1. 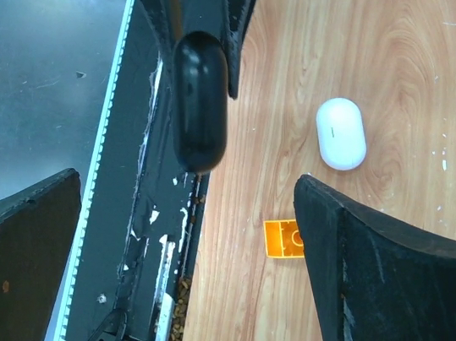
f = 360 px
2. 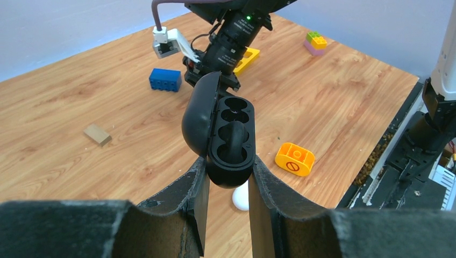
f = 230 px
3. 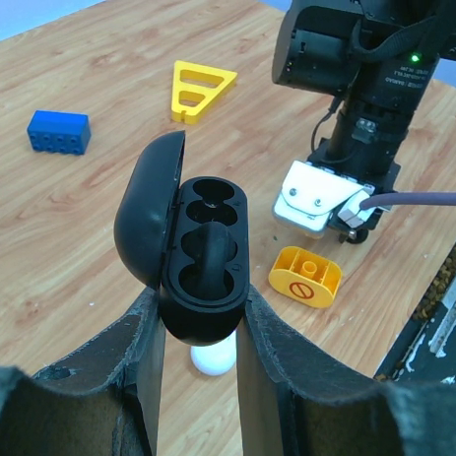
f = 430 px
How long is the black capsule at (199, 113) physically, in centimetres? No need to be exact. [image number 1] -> It's 6 centimeters long.
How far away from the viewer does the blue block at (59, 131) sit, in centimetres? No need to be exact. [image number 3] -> It's about 50 centimeters away.
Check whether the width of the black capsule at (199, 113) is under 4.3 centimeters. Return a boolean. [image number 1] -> true
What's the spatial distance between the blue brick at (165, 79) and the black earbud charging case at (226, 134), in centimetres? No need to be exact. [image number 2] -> roughly 44 centimeters
